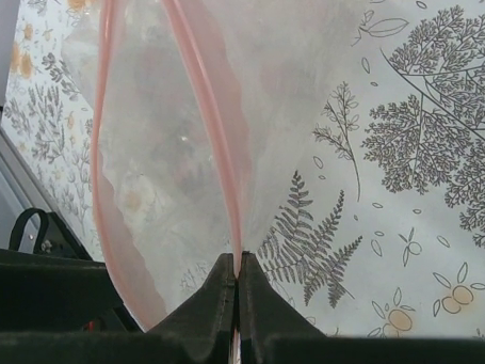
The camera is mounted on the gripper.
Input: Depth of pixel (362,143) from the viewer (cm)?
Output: 23.1 cm
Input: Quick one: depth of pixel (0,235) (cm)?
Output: 60.5 cm
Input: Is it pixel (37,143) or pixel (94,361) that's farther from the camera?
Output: pixel (37,143)
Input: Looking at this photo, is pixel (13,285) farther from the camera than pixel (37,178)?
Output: no
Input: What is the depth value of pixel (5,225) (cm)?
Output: 58.9 cm
